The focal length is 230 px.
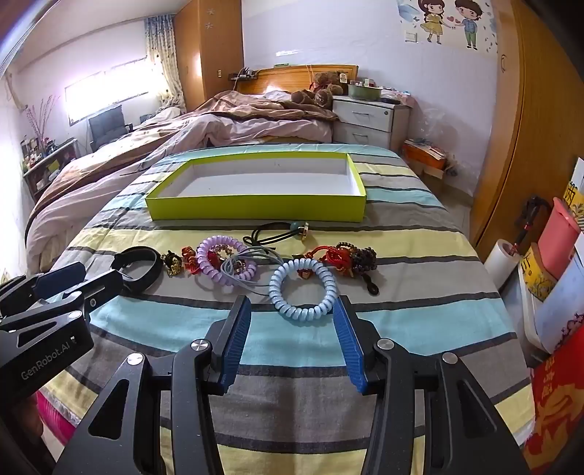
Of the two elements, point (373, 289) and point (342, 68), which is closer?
point (373, 289)

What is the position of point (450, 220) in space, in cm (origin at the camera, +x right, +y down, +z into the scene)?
(21.7, -3.4, 24.7)

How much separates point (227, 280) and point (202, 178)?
0.847 feet

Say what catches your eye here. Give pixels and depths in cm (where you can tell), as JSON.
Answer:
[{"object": "wooden wardrobe", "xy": [529, 128]}, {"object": "lime-green tray", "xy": [256, 209], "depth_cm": 24.5}, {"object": "green bead", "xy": [292, 228], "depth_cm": 23.1}, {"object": "white nightstand", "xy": [369, 117], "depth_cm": 107.5}, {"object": "black strap", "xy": [146, 265]}, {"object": "light blue coil bracelet", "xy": [275, 292]}]

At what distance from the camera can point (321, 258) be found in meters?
0.20

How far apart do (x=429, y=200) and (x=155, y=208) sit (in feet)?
1.25

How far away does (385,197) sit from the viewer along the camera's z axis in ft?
0.94

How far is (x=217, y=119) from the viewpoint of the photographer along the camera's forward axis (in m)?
0.82

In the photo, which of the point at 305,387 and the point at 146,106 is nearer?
the point at 305,387

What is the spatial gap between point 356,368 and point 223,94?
2.53 meters

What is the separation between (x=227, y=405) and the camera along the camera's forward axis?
107mm

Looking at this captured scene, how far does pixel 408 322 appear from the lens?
0.15 meters

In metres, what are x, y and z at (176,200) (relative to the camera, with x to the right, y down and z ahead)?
(-0.138, -0.054, 0.243)

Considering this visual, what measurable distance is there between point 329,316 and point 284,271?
0.05 meters

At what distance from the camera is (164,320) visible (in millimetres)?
156

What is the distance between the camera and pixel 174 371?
2.37 inches

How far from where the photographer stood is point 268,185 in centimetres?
31.5
